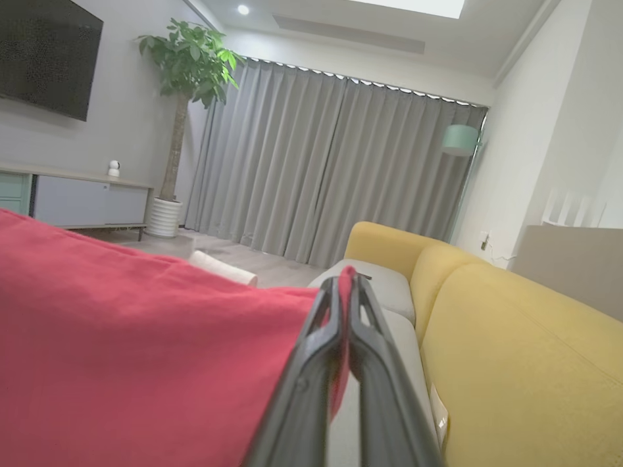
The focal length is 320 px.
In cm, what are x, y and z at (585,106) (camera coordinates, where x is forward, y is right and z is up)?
(136.0, 122.6, 57.5)

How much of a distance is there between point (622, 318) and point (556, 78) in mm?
1433

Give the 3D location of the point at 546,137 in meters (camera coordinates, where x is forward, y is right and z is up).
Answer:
(1.453, 1.107, 0.457)

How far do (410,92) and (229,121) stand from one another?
2.049m

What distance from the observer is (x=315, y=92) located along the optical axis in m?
3.683

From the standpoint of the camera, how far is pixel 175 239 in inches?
133.93

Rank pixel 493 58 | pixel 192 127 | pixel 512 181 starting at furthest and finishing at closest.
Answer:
pixel 192 127, pixel 493 58, pixel 512 181

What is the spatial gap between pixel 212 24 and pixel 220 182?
164.8 cm

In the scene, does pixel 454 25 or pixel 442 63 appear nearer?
pixel 454 25

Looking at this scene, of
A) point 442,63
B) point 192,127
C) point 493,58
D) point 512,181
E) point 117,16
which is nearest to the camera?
point 512,181

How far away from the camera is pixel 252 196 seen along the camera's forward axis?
153.54 inches

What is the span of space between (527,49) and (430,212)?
1.622m

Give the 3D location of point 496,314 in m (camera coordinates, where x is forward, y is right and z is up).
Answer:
(0.667, 0.408, -0.179)

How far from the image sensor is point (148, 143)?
3.270 meters

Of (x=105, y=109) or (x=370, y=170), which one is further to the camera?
(x=370, y=170)

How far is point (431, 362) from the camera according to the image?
3.430 feet

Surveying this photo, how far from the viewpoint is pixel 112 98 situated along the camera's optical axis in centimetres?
277.9

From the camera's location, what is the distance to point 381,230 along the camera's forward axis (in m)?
2.712

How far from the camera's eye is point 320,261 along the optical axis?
3.743 metres

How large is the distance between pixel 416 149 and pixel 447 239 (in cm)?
102.0

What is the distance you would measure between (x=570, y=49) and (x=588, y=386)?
1790 mm

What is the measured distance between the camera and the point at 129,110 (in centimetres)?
297.4

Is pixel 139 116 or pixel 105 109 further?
pixel 139 116
